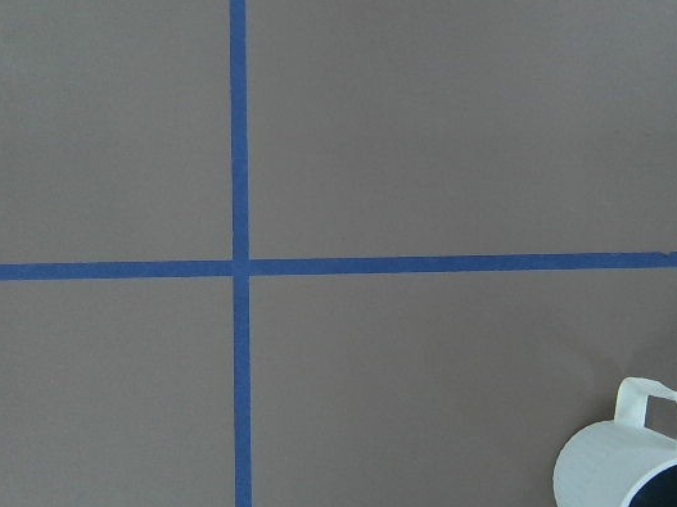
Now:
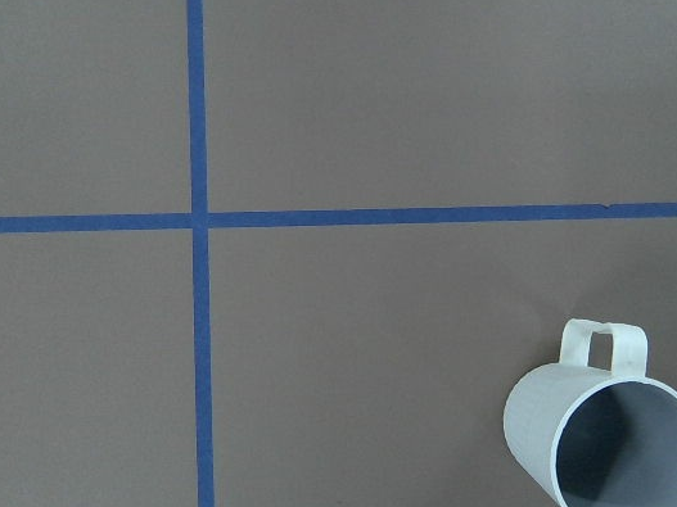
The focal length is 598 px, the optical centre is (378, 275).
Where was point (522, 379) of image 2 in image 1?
[574, 437]
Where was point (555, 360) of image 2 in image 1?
[609, 417]
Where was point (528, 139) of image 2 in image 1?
[584, 183]
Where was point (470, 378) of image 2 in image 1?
[519, 434]
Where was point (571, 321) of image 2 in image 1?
[627, 379]
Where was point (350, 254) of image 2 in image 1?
[394, 304]
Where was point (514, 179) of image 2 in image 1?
[568, 225]
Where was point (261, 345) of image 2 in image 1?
[302, 397]
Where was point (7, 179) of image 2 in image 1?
[46, 224]
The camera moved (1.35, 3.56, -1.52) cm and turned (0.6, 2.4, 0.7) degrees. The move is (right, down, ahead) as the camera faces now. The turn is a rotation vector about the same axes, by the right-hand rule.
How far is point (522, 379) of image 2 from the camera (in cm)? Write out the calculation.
In image 1: (574, 437)
Lens distortion: small
With the camera's turn undone = (574, 437) rotated by (-0.6, -2.4, -0.7) degrees = (549, 439)
Shift in y = 439 − 379 = 60 px
Pixels from centre = 439 − 275 = 164 px
Depth = (focal length × move down − pixels from centre × move ahead) ÷ shift = (598 × 3.56 − 164 × (-1.52)) ÷ 60 = (2128.88 − (-249.28)) ÷ 60 = 2378.16 ÷ 60 = 39.6 cm
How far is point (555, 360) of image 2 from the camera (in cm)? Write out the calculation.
In image 1: (609, 417)
Lens distortion: small
With the camera's turn undone = (609, 417) rotated by (-0.6, -2.4, -0.7) degrees = (583, 419)
Shift in y = 419 − 360 = 59 px
Pixels from centre = 419 − 275 = 144 px
Depth = (focal length × move down − pixels from centre × move ahead) ÷ shift = (598 × 3.56 − 144 × (-1.52)) ÷ 59 = (2128.88 − (-218.88)) ÷ 59 = 2347.76 ÷ 59 = 39.8 cm
